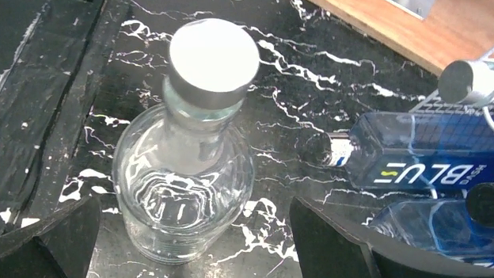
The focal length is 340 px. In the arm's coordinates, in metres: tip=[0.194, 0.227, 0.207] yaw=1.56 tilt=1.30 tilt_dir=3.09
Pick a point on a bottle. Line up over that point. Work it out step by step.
Bottle: pixel (183, 168)
Spot straight below the gripper: (179, 233)
Offset right in the picture ≈ -0.002 m
Offset up in the picture ≈ 0.026 m
Picture right, in the arm's axes = (cos(yaw), sin(yaw)) = (cos(1.56), sin(1.56)) = (0.011, 1.000)
Picture up, in the arm's axes = (-sin(yaw), cos(yaw)) = (-1.000, 0.011)
Move = offset right × picture right + offset up × picture up = -0.002 × (0.011, 1.000) + 0.026 × (-1.000, 0.011) = (-0.026, -0.002) m
Goal = tip + move = (0.194, 0.227) + (-0.026, -0.002) = (0.168, 0.225) m
Distance to move = √((-0.026)² + (-0.002)²) = 0.026 m
Lined up to begin with (within 0.02 m)? 0.026 ≥ 0.02, so no
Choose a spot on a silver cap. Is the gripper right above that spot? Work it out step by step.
Silver cap: pixel (214, 51)
Spot straight below the gripper: (179, 233)
Offset right in the picture ≈ 0.000 m
Offset up in the picture ≈ 0.041 m
Picture right, in the arm's axes = (cos(yaw), sin(yaw)) = (cos(1.56), sin(1.56)) = (0.011, 1.000)
Picture up, in the arm's axes = (-sin(yaw), cos(yaw)) = (-1.000, 0.011)
Move = offset right × picture right + offset up × picture up = 0.000 × (0.011, 1.000) + 0.041 × (-1.000, 0.011) = (-0.041, 0.000) m
Goal = tip + move = (0.194, 0.227) + (-0.041, 0.000) = (0.153, 0.227) m
Distance to move = √((-0.041)² + 0.000²) = 0.041 m
Lined up (within 0.02 m)? 0.041 ≥ 0.02, so no
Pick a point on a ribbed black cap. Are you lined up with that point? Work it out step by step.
Ribbed black cap: pixel (493, 199)
Spot straight below the gripper: (179, 233)
Offset right in the picture ≈ 0.191 m
Offset up in the picture ≈ 0.017 m
Picture right, in the arm's axes = (cos(yaw), sin(yaw)) = (cos(1.56), sin(1.56)) = (0.011, 1.000)
Picture up, in the arm's axes = (-sin(yaw), cos(yaw)) = (-1.000, 0.011)
Move = offset right × picture right + offset up × picture up = 0.191 × (0.011, 1.000) + 0.017 × (-1.000, 0.011) = (-0.015, 0.191) m
Goal = tip + move = (0.194, 0.227) + (-0.015, 0.191) = (0.179, 0.418) m
Distance to move = √((-0.015)² + 0.191²) = 0.192 m
Lined up (within 0.02 m)? 0.192 ≥ 0.02, so no
